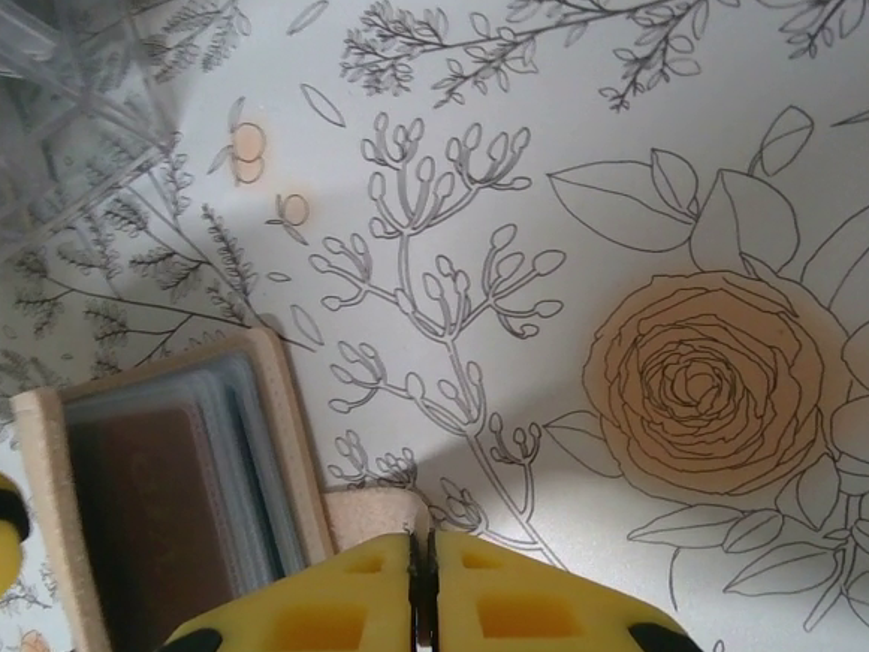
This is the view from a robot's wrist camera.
(1) What's the lateral misalignment of the card holder at (174, 518) relative to the jaws?
Solution: To line the gripper up with the card holder at (174, 518), it needs to move 5.3 centimeters to the left.
(2) Give the along-axis distance from the fingertip plane to the card holder at (174, 518).
Solution: The axial distance from the jaws to the card holder at (174, 518) is 2.9 centimeters.
